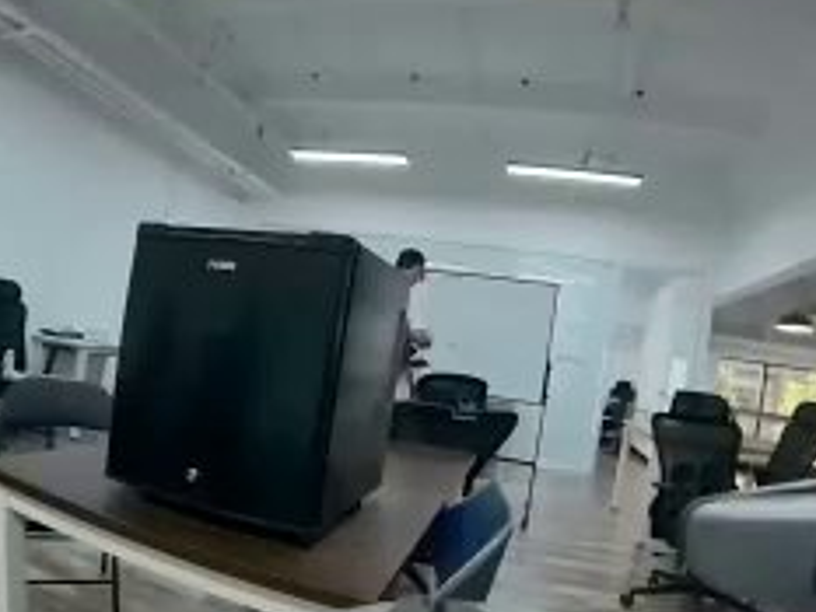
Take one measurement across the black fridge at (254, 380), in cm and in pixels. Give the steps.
True span ≈ 47.3 cm
Opposite edges: (237, 521), (273, 233)
Span in the image = √((273 − 237)² + (521 − 233)²) = 290 px
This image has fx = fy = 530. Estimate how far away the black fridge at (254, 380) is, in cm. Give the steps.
Distance from the camera = focal length × true span ÷ span in the image = 530 × 47.3 ÷ 290 = 86.4 cm
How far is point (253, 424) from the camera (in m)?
0.82
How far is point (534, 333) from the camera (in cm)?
397.0
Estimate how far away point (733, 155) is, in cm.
519.5
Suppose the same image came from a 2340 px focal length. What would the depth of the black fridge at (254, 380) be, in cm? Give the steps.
Distance from the camera = focal length × true span ÷ span in the image = 2340 × 47.3 ÷ 290 = 381.7 cm
